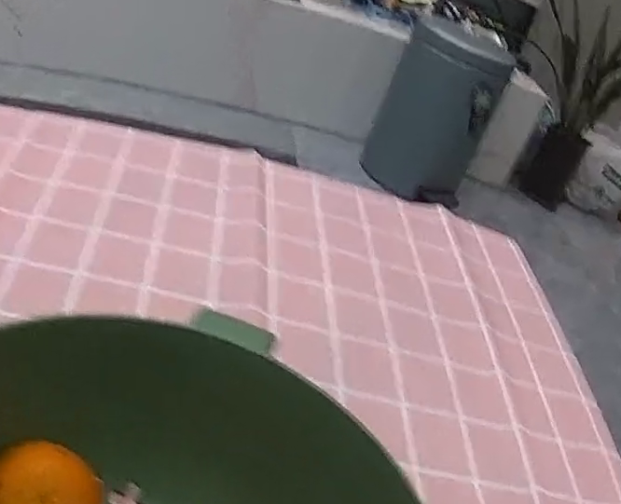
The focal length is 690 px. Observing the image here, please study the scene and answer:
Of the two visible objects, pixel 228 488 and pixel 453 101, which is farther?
pixel 453 101

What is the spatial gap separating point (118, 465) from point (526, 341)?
0.327 metres

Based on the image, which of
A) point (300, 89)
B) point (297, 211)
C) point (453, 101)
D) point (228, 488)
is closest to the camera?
point (228, 488)

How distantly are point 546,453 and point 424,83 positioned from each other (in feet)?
3.957

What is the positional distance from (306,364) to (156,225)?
0.455ft

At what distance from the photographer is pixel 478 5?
1.872 metres

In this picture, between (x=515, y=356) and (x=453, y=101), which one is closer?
(x=515, y=356)

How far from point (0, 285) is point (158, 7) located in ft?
4.403

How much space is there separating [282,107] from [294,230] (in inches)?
49.89

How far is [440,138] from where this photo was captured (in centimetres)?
153.4

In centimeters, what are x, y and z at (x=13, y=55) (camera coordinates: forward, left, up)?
(154.7, 69.2, 50.6)

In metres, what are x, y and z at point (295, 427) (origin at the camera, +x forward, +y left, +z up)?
(0.247, 0.005, -0.063)

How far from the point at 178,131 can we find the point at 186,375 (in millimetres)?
1325

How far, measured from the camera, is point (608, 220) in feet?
6.910

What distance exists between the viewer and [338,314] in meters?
0.430

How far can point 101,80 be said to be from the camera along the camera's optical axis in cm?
161.6

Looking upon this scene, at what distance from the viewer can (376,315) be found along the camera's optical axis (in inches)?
17.47

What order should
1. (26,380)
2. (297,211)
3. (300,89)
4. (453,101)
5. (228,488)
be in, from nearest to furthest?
(26,380) → (228,488) → (297,211) → (453,101) → (300,89)

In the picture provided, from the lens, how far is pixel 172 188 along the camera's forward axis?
48.7 cm

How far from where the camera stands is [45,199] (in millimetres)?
427

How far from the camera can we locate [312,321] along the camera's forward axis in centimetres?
41.3

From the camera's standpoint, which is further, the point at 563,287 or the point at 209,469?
the point at 563,287

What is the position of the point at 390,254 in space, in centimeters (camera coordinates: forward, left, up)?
(51.3, -5.8, -0.1)
